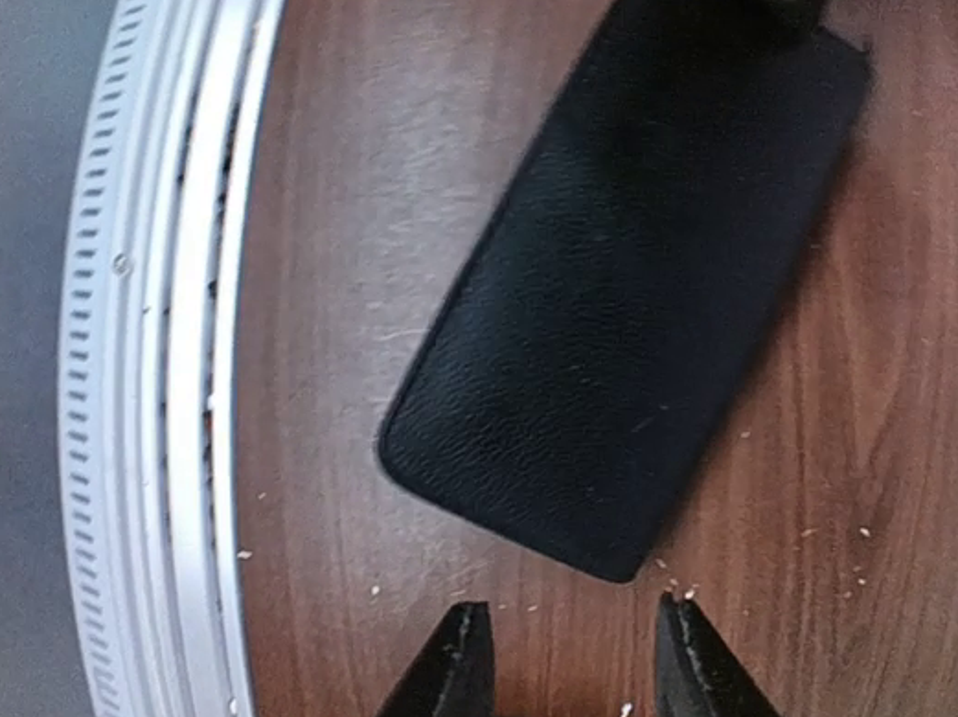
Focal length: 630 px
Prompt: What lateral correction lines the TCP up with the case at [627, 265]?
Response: Right by 21 millimetres.

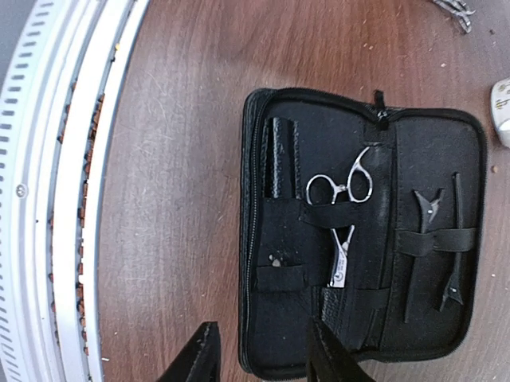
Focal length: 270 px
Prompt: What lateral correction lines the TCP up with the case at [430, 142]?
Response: Right by 138 millimetres.

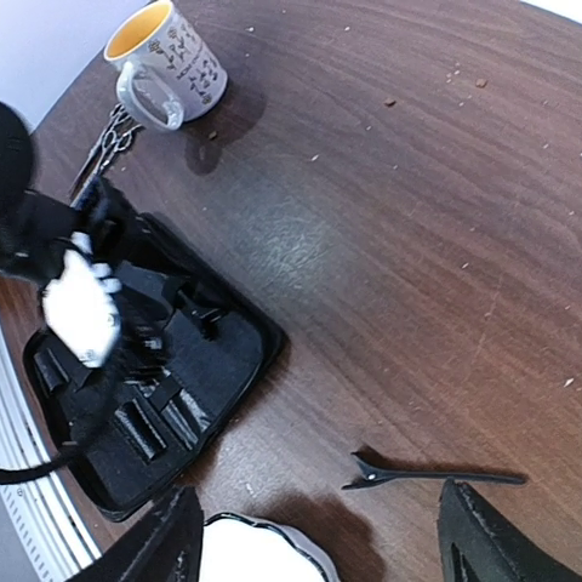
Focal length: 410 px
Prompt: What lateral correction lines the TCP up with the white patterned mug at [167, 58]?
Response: Left by 143 millimetres.

